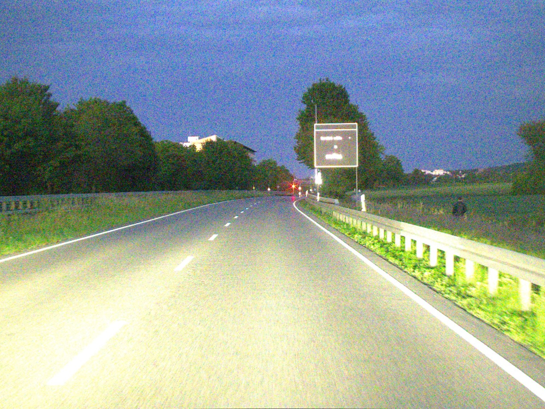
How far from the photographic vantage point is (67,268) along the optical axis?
2080 centimetres

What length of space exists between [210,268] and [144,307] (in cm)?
670

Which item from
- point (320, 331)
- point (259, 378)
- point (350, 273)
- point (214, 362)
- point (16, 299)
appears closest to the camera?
point (259, 378)

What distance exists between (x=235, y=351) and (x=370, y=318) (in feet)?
9.87

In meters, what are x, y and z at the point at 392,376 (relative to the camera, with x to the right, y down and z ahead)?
(0.96, 1.36, 9.34)

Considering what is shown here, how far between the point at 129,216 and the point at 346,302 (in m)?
31.0

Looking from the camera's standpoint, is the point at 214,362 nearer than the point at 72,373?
No

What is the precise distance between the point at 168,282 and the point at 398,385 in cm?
928

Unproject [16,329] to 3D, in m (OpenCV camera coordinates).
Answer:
(-2.66, 1.29, 12.16)

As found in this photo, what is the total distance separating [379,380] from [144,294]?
7.22 meters

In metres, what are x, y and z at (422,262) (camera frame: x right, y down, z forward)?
(2.94, 1.14, 22.86)

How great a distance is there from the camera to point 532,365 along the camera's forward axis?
32.6ft

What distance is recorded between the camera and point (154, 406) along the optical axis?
8060mm

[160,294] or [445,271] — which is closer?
[160,294]

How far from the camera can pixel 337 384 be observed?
8958 mm

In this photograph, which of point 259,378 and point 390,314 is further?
point 390,314

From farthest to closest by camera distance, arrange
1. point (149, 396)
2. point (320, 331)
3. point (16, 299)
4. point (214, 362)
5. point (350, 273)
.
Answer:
point (350, 273) > point (16, 299) > point (320, 331) > point (214, 362) > point (149, 396)

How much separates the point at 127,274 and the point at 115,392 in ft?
35.1

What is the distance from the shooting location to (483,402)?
27.1ft

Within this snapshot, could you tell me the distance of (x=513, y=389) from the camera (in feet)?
29.0

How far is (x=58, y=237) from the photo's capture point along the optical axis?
29.9m

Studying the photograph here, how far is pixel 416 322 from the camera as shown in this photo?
508 inches

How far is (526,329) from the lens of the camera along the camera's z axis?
1244cm
